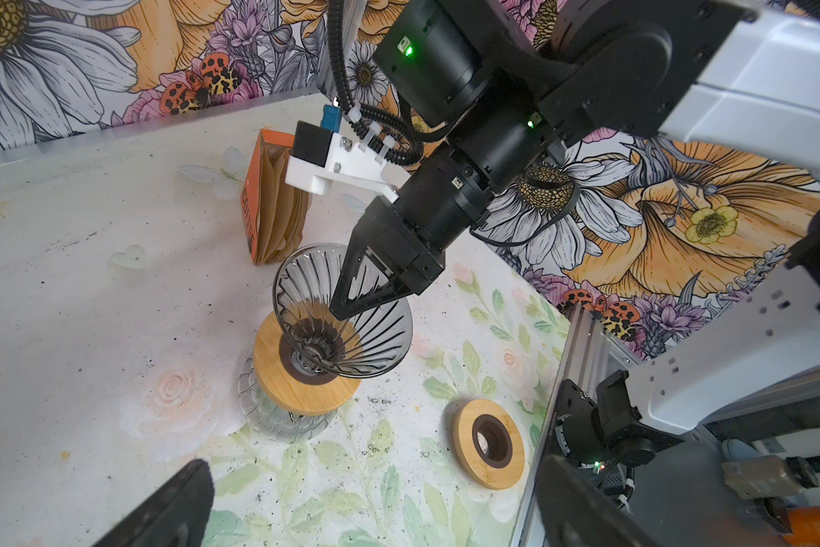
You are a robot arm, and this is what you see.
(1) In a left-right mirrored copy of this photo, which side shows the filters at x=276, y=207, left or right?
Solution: Right.
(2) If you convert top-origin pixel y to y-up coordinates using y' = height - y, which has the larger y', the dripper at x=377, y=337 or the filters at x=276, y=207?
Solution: The filters.
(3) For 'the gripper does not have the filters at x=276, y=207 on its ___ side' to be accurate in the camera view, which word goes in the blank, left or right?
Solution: Right.
